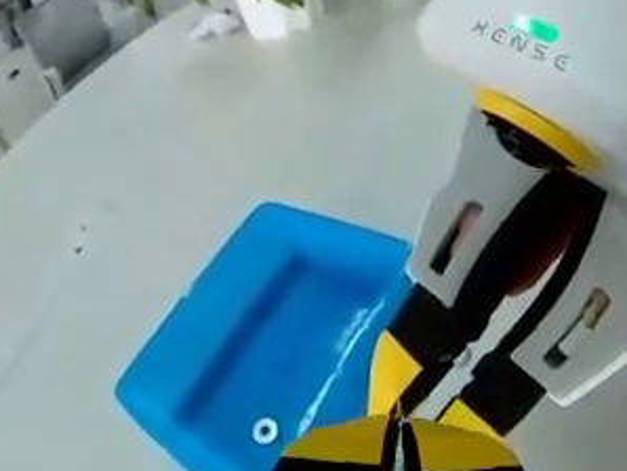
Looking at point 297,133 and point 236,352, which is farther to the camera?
point 297,133

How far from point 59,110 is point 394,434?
0.97 m

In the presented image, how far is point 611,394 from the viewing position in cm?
20.0

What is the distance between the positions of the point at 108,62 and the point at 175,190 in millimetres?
695

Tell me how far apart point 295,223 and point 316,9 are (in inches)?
20.28

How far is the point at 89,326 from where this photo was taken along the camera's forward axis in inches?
14.59

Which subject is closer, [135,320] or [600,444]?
[600,444]

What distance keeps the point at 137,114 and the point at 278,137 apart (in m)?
0.31

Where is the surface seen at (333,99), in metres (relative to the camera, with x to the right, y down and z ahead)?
(0.020, -0.152, 0.487)

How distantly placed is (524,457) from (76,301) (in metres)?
0.40

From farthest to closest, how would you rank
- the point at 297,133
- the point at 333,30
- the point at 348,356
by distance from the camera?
the point at 333,30
the point at 297,133
the point at 348,356

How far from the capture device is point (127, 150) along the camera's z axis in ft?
1.87

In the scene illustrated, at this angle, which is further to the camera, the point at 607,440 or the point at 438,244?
the point at 607,440

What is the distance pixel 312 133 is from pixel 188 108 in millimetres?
237

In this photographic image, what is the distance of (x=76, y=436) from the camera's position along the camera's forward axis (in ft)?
0.98

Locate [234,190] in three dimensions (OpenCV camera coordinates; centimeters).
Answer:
(-7.8, -4.3, 43.0)

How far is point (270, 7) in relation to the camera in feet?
2.10

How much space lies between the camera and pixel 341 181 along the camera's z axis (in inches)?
15.31

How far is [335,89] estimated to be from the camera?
1.649 feet

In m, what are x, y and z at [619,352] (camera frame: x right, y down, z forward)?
(0.087, 0.037, 0.105)

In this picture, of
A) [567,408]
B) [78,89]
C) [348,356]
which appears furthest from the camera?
[78,89]

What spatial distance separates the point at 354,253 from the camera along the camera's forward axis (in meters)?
0.29

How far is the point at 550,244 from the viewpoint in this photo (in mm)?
137
